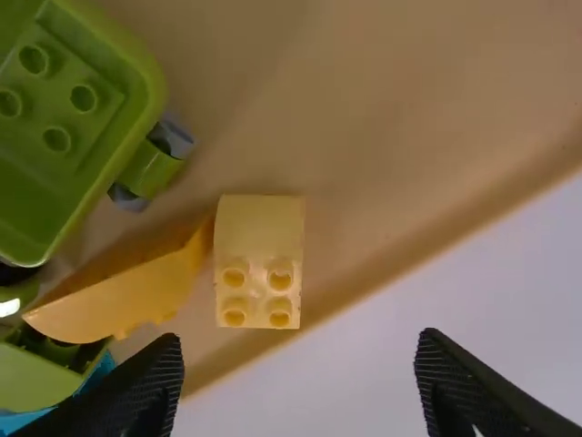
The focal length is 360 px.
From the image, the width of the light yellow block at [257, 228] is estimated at three centimetres.
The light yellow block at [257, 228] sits thirteen centimetres from the camera.
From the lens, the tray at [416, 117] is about thirteen centimetres away.
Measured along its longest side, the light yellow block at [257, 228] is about five centimetres.
